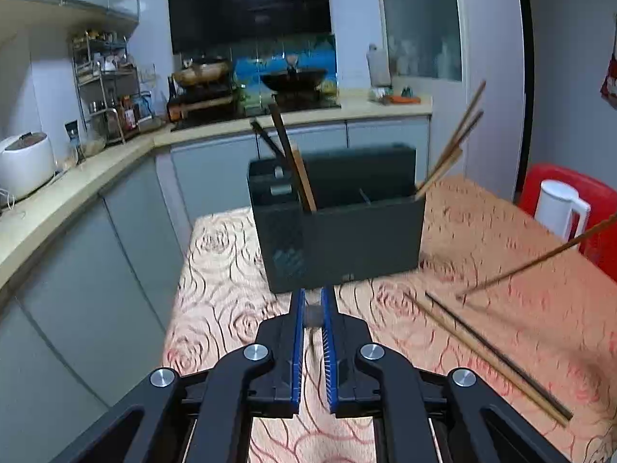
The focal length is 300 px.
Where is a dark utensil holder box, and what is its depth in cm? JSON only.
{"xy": [363, 232], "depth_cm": 35.4}
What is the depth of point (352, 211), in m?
0.338
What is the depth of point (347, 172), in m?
0.360
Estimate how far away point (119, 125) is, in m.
1.087
